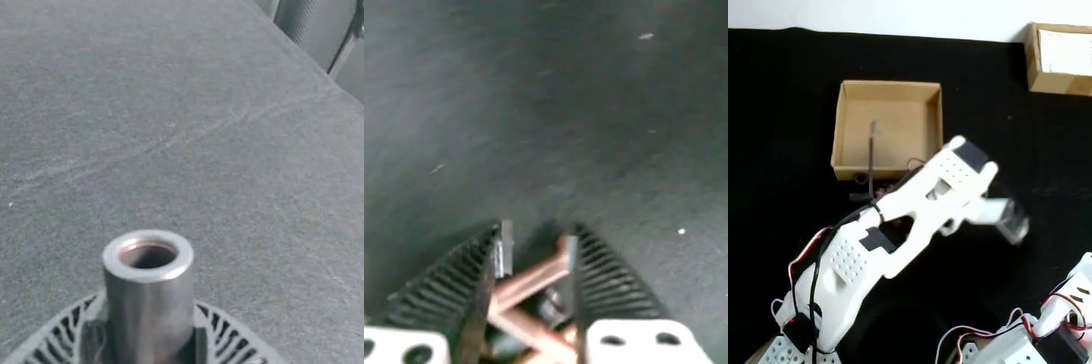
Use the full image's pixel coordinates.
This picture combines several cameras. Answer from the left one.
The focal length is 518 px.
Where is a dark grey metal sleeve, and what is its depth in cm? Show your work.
Position in the image: (149, 296)
Edge pixels: (108, 317), (192, 317)
Size in the image = 192 - 108 = 84 px
Actual size ≈ 2.0 cm
Distance from the camera = focal length * actual size / size in the image = 518 * 2.0 / 84 = 12.3 cm
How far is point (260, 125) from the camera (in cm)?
40.3
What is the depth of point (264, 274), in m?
0.313
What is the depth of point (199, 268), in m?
0.298
